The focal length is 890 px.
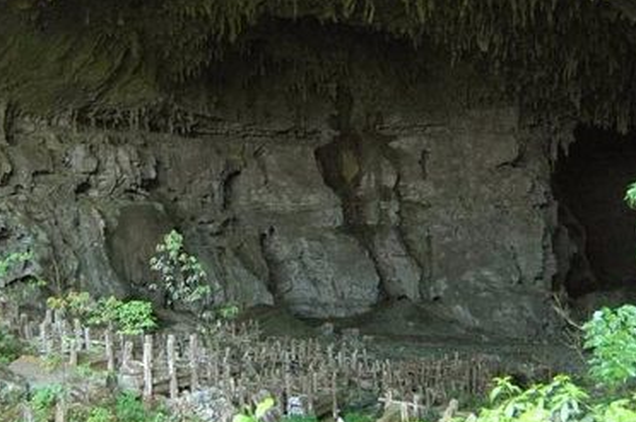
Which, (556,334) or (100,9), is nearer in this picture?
(100,9)

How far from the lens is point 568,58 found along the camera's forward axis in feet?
59.1

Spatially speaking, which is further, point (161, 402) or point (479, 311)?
point (479, 311)

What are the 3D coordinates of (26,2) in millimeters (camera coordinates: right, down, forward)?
(-4818, -3443, 14269)

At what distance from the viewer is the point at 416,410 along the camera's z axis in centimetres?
851

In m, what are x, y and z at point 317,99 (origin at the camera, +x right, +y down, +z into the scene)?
(-0.02, -2.55, 20.40)

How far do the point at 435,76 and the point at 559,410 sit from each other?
17.1 meters

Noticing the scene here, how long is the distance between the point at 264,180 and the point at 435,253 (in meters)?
4.14

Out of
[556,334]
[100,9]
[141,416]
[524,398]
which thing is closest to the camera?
[524,398]

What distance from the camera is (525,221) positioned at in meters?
20.1

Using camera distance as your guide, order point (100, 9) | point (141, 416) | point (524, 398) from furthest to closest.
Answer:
1. point (100, 9)
2. point (141, 416)
3. point (524, 398)

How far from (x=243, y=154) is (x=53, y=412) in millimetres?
12691

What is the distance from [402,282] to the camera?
19.8 metres

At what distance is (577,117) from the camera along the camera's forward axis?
20.6 meters

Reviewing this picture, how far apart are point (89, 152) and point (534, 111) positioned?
1009 centimetres

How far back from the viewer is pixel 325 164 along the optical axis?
20.7m

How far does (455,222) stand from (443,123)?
2.35m

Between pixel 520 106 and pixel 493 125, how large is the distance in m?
0.73

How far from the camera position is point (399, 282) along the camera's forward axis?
19783 mm

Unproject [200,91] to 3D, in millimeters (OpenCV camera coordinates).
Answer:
(-2503, -2557, 18832)

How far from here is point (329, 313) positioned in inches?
737

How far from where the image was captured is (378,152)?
21005 millimetres
